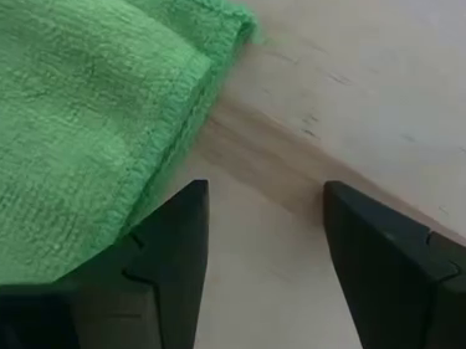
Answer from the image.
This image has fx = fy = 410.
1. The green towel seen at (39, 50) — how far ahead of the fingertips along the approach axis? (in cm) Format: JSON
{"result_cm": 0.7}
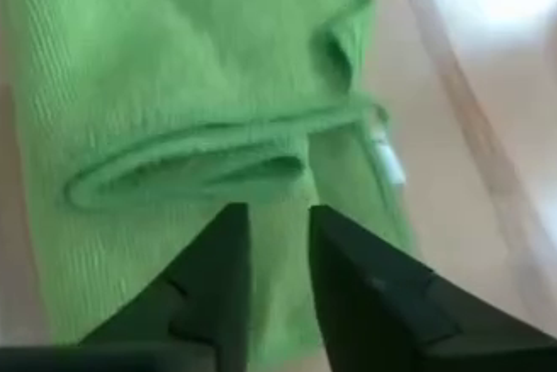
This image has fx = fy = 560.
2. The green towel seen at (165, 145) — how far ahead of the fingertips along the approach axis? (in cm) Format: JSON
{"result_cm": 3.6}
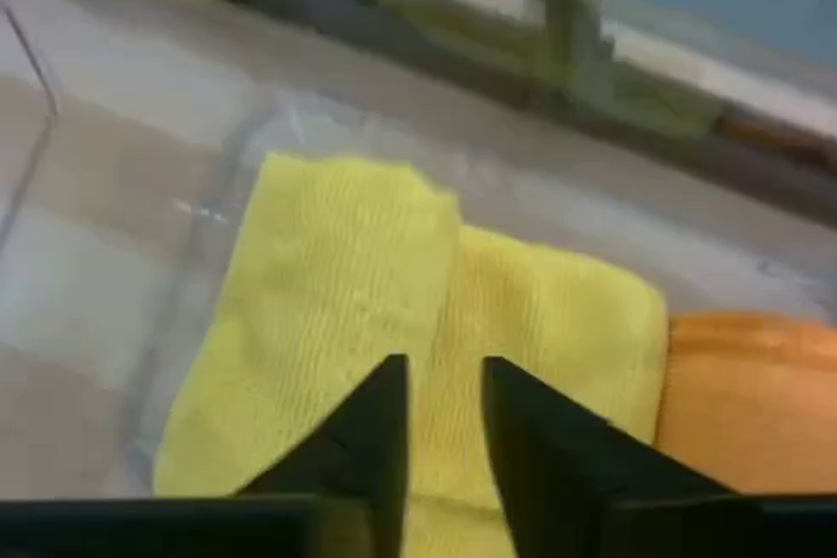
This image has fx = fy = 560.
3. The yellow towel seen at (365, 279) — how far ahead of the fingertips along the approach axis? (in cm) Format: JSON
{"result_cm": 4.1}
